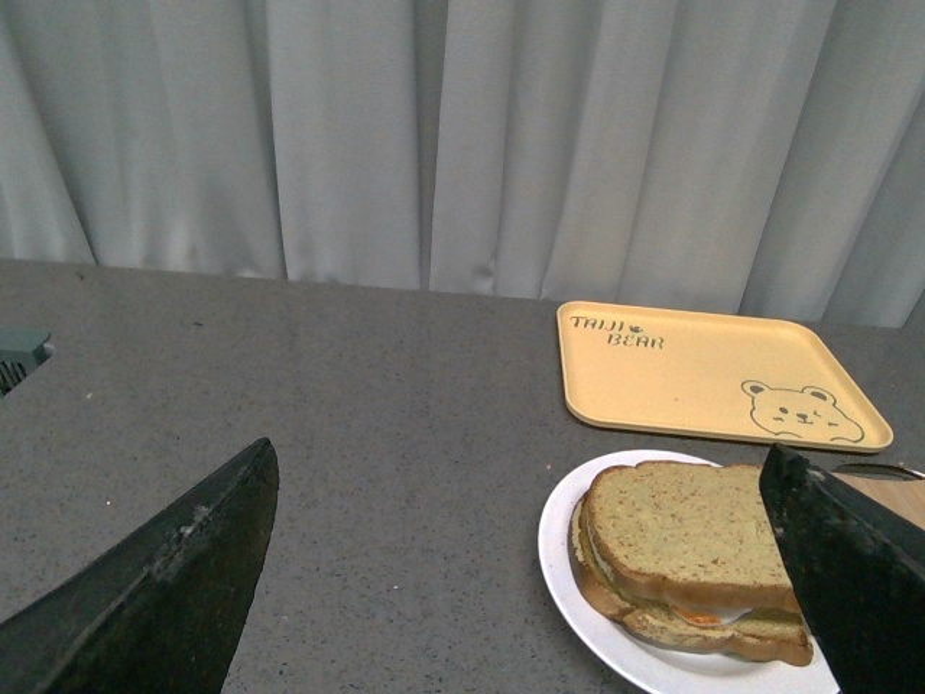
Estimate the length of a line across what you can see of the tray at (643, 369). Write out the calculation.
Real size ≈ 31.4 cm
Edges: (562, 360), (860, 390)
Apparent size = √((860 - 562)² + (390 - 360)²) = 300 px
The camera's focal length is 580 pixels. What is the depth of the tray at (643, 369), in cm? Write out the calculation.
Distance from the camera = focal length · real size / apparent size = 580 · 31.4 / 300 = 60.7 cm
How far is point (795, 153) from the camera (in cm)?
64.8
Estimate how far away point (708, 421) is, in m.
0.56
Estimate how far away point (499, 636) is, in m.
0.36
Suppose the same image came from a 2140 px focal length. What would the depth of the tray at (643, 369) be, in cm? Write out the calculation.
Distance from the camera = focal length · real size / apparent size = 2140 · 31.4 / 300 = 224.0 cm
